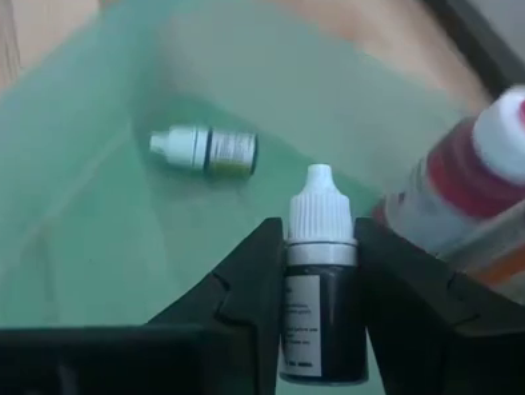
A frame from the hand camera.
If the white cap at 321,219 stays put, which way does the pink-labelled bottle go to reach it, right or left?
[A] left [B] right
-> A
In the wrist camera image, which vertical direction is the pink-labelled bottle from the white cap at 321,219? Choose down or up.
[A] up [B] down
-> A
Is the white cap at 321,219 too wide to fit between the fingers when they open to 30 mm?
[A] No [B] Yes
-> A
